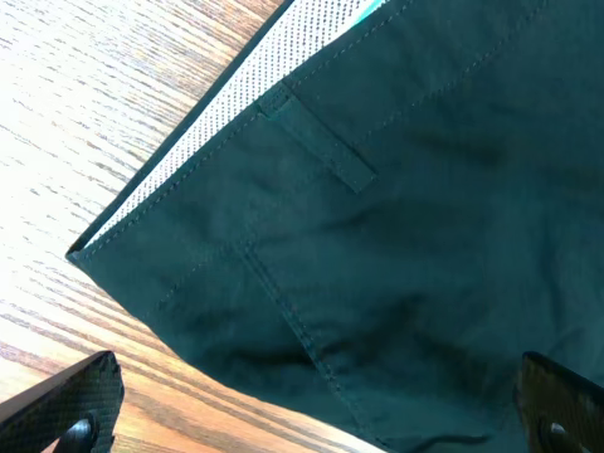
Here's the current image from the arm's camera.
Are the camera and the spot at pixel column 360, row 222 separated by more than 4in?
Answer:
Yes.
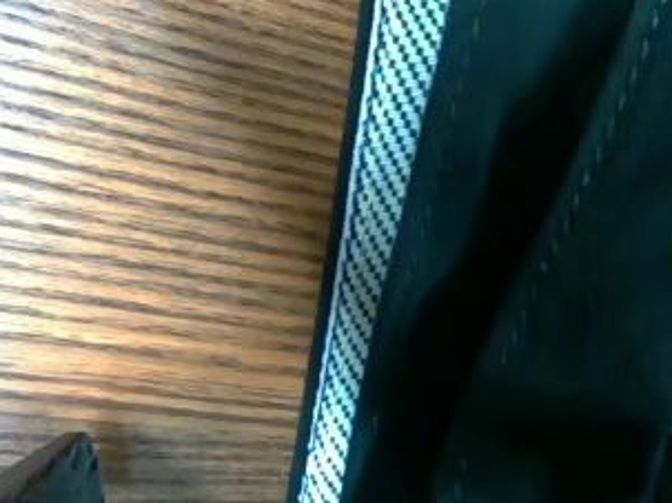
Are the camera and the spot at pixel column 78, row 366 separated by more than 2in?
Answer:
Yes.
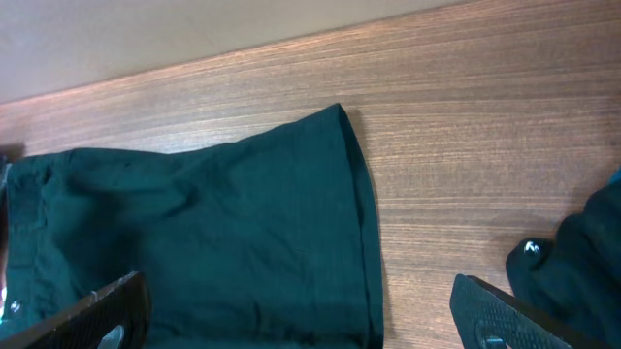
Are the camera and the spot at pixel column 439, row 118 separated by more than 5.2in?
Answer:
Yes.
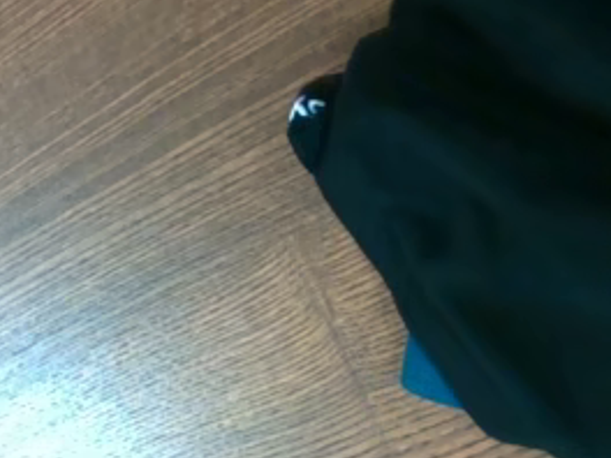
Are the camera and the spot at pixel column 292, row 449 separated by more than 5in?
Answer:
Yes.
